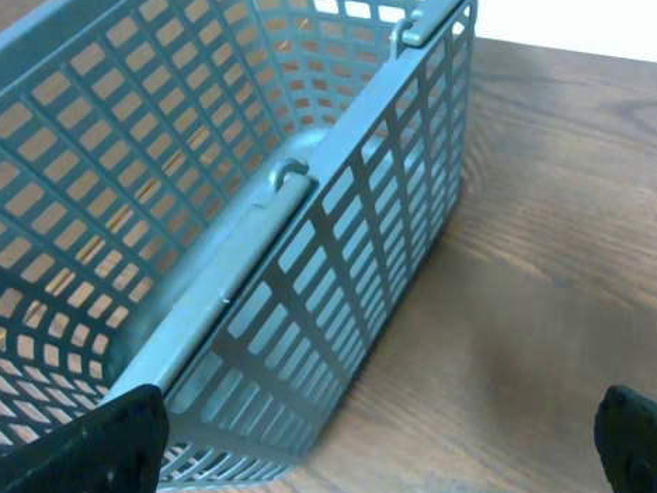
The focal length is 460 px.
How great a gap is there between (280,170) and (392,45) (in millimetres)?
89

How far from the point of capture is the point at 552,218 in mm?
445

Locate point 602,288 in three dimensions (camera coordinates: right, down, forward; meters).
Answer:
(0.251, 0.039, 0.390)

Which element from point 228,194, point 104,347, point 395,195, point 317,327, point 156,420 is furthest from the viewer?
point 228,194

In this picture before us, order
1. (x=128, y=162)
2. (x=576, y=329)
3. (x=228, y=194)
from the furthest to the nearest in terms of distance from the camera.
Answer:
1. (x=228, y=194)
2. (x=128, y=162)
3. (x=576, y=329)

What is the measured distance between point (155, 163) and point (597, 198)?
0.437 m

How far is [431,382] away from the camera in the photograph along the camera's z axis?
1.281 feet

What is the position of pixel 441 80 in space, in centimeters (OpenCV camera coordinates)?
(7.2, -10.5, 28.2)

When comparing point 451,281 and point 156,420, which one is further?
point 451,281

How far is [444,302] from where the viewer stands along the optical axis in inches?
16.82

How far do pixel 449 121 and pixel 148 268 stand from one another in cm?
32.6

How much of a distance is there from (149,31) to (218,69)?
7.5cm

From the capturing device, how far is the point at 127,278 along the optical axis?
0.472 m

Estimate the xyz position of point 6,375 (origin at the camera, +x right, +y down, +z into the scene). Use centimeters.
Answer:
(-21.2, 8.6, 32.3)

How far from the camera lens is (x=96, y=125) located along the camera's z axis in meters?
0.392

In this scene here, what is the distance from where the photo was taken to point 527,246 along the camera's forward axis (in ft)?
1.425

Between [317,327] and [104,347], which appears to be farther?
[104,347]

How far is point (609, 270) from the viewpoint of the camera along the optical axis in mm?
398

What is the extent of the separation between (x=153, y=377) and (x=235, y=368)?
0.219 ft

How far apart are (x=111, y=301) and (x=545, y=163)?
47.2cm

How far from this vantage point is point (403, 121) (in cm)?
25.7

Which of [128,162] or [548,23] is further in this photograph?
[548,23]

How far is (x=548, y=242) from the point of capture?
0.431m
